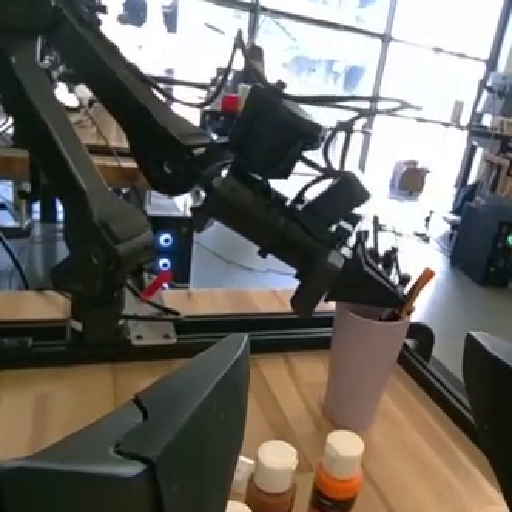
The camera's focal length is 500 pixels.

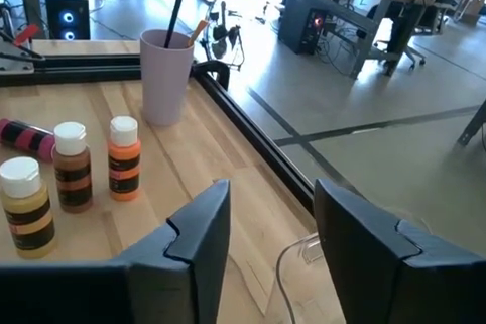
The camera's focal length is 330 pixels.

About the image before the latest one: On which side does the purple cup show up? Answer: right
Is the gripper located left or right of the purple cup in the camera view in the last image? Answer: right
